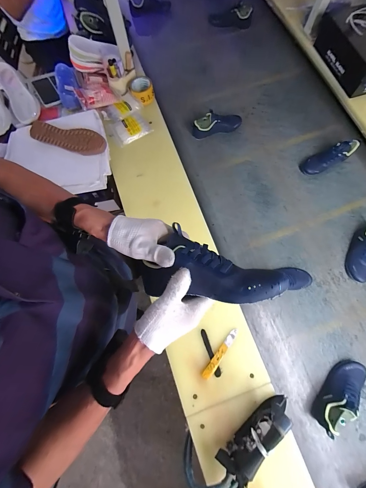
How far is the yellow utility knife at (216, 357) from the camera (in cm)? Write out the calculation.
Edges: (204, 330), (204, 379)
Actual size across the line of sight ≈ 14.7 cm
Size in pixels = 379 - 330 = 49 px
Focal length ≈ 220 px
Depth = focal length · actual size / size in pixels = 220 · 14.7 / 49 = 66.0 cm
